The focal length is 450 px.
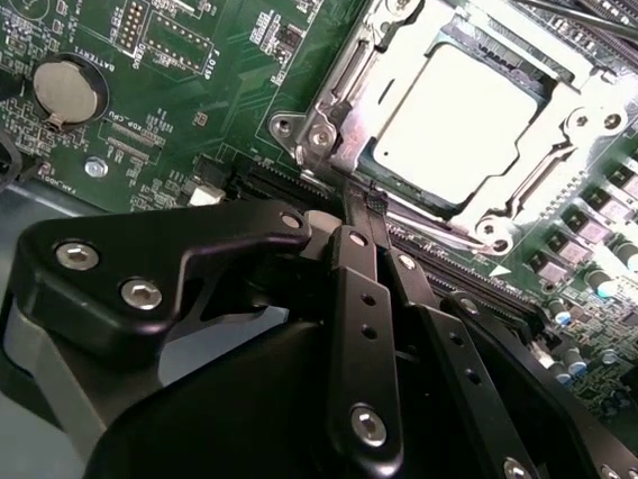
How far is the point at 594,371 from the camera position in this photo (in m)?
0.207

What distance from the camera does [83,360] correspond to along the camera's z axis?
2.67 inches

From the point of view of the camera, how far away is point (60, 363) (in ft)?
0.219

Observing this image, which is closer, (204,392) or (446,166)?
(204,392)

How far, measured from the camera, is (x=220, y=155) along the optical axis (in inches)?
6.16

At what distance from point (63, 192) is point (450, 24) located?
147 millimetres

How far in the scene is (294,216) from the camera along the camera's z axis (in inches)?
4.53

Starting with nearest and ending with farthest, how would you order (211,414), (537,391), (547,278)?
(211,414) < (537,391) < (547,278)

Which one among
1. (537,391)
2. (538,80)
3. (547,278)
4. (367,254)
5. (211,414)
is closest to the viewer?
(211,414)

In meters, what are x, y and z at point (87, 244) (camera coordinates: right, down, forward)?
(-0.039, 0.001, 0.075)

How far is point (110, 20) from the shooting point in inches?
5.30

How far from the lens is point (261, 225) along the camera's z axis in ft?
0.341

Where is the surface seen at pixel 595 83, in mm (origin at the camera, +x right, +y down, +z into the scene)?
(87, -49, 137)

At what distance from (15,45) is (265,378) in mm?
138

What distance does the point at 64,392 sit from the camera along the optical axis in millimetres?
67

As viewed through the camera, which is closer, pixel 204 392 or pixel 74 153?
pixel 204 392

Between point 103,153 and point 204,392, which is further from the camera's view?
point 103,153

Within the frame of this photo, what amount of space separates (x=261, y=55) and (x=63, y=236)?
3.53 inches

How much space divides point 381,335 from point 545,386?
4.2 centimetres

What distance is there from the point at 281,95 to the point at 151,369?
101 mm

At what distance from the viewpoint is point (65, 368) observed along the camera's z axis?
0.066 metres

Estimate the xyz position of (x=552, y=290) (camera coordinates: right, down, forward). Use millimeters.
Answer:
(97, 21, 183)

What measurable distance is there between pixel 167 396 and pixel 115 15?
0.122 meters
